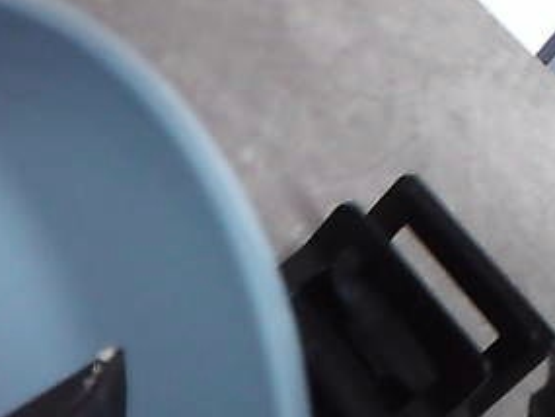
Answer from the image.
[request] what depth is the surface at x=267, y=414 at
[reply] 6.1 in
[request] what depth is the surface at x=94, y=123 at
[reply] 7.3 in
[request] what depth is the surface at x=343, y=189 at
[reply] 22.6 in
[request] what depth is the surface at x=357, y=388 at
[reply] 16.5 in
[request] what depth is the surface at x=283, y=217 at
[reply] 20.4 in
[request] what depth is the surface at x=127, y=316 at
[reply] 7.5 in
